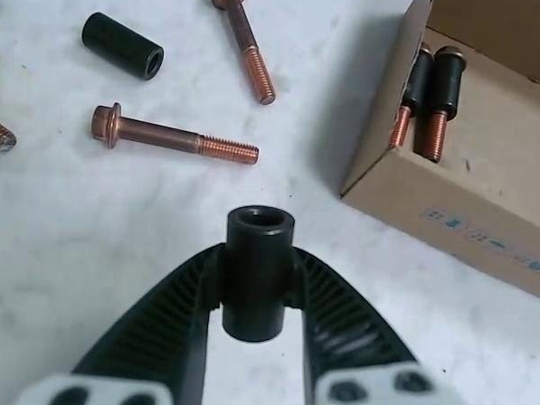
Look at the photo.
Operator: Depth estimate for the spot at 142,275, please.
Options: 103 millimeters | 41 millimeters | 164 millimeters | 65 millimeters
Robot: 164 millimeters
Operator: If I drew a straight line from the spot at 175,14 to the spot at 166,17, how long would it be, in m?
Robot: 0.005 meters
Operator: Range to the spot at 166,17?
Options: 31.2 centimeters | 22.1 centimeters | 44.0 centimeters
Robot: 22.1 centimeters
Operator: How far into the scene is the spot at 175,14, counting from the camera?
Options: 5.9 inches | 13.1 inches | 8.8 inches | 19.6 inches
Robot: 8.8 inches
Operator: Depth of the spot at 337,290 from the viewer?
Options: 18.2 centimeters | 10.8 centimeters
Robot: 10.8 centimeters
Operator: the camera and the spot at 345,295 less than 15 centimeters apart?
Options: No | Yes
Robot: Yes
